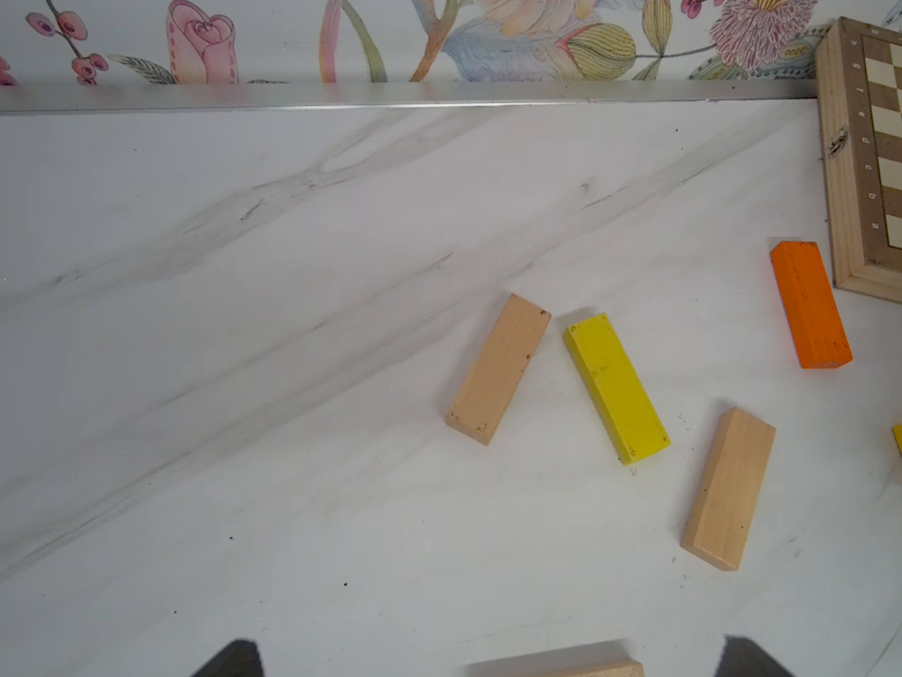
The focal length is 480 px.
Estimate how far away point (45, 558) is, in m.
0.24
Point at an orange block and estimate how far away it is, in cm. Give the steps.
Location: (800, 271)
Edges: (790, 241), (829, 368)
Apparent size = sqrt((829 - 790)**2 + (368 - 241)**2) = 133 px
True size ~ 9.1 cm
Depth = focal length * true size / apparent size = 480 * 9.1 / 133 = 32.8 cm
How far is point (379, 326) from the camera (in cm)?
30.3
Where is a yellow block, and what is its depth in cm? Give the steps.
Location: (610, 377)
Edges: (584, 321), (648, 455)
Apparent size = sqrt((648 - 584)**2 + (455 - 321)**2) = 148 px
True size ~ 8.7 cm
Depth = focal length * true size / apparent size = 480 * 8.7 / 148 = 28.2 cm
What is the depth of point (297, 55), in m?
0.36
